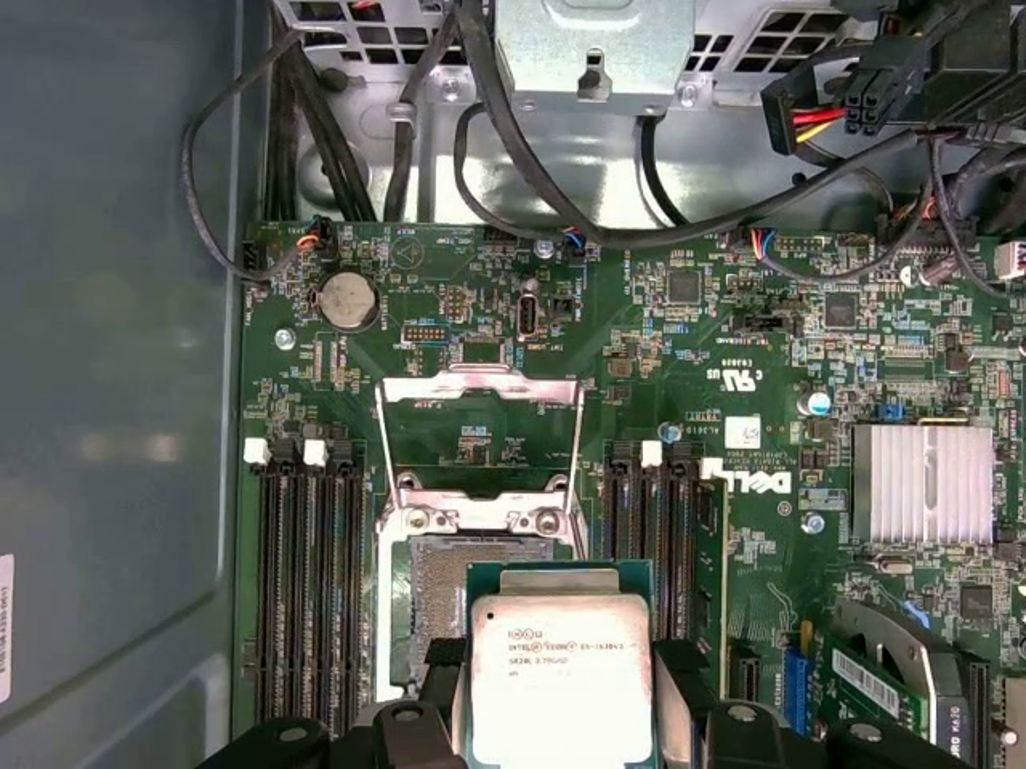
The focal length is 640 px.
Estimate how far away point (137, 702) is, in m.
0.17
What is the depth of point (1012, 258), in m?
0.23
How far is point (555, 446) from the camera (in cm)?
23.2
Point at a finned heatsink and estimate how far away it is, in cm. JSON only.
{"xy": [920, 479], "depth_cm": 22.0}
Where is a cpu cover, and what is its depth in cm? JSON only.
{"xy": [476, 380], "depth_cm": 22.9}
